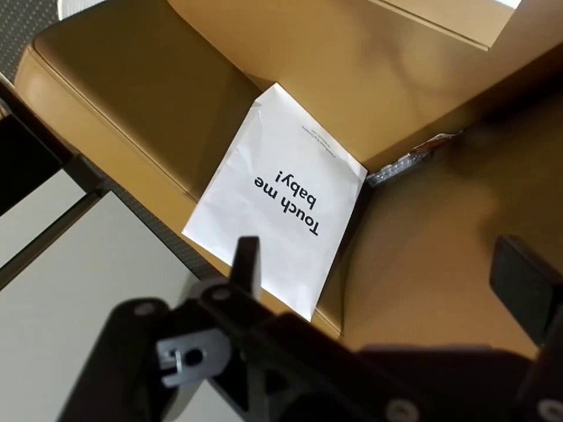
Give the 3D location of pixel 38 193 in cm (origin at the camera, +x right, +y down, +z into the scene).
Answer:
(-89.5, -6.4, 162.9)

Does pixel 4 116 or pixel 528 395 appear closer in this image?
pixel 528 395

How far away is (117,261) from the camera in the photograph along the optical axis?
1792mm

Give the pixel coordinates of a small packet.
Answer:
[401, 167]

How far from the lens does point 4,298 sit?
57.84 inches

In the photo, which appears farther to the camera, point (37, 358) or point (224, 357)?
point (37, 358)

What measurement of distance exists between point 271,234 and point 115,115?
25.8 centimetres

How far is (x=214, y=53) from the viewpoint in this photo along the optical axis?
0.716 meters

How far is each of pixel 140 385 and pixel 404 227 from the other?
0.599 meters

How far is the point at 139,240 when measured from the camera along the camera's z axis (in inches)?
74.30

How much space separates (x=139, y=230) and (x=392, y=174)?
141.2 centimetres

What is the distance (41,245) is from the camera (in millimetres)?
1592

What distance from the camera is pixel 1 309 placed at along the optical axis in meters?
1.452

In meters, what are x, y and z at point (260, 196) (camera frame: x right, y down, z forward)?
(-0.030, -0.022, 0.623)

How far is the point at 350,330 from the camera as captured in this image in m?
0.641

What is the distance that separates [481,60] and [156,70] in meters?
0.450

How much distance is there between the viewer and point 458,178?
608mm
